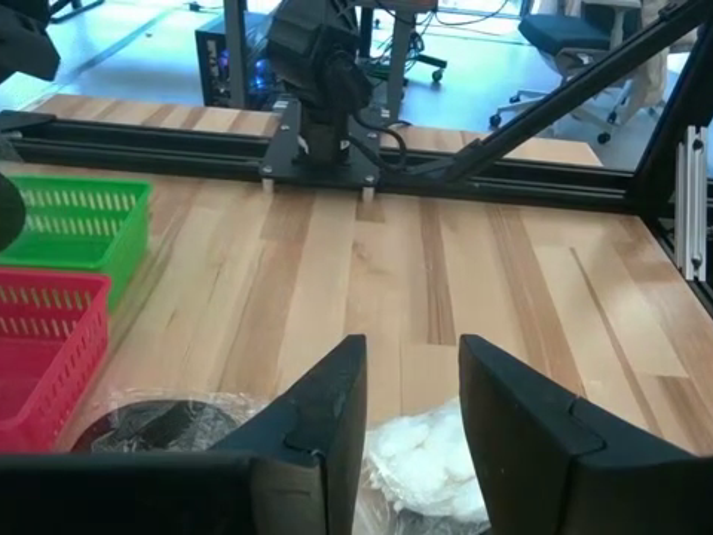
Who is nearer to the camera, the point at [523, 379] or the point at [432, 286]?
The point at [523, 379]
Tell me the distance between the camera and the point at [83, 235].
Roughly 42.7 centimeters
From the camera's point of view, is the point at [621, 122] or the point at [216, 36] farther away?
The point at [621, 122]
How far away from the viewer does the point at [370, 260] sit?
Roughly 43.4 centimeters
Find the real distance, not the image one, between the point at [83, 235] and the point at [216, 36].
Roughly 204.5 centimeters
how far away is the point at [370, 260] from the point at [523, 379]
Roughly 35.5 centimeters
